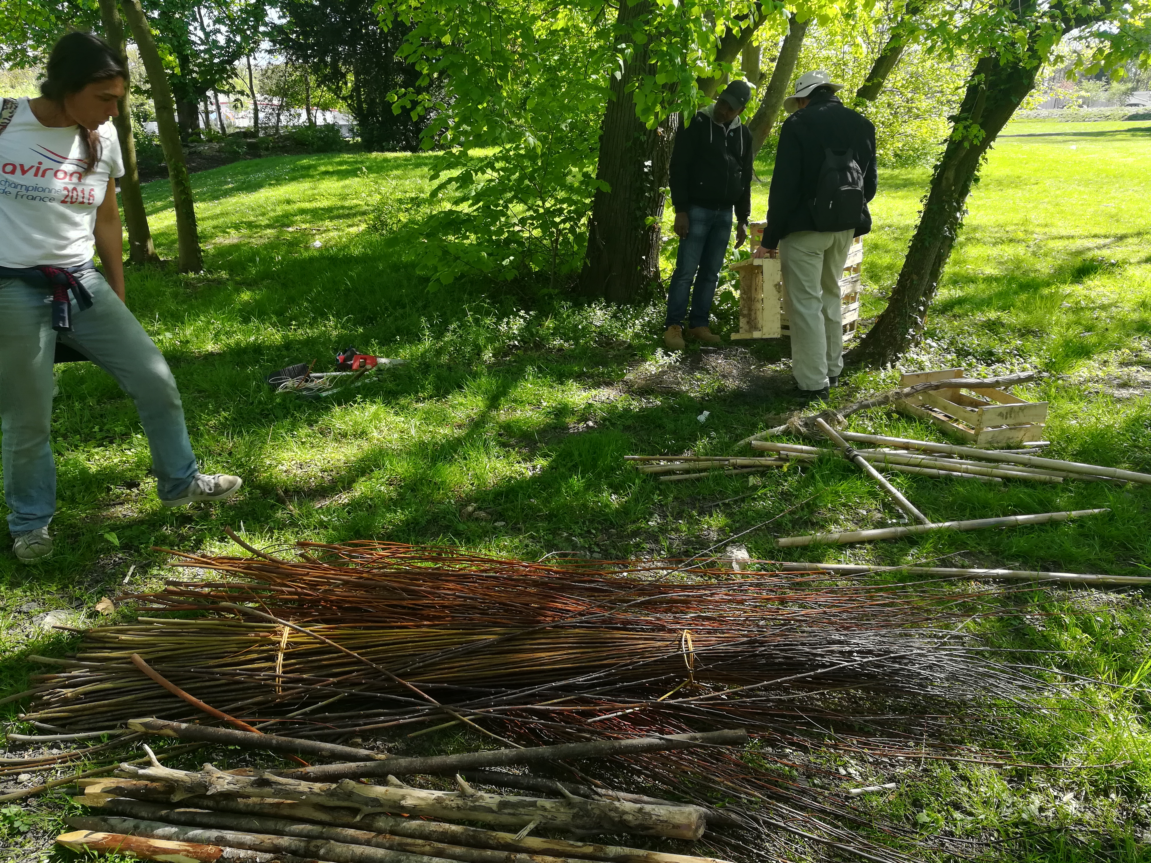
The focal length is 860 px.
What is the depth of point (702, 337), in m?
6.176
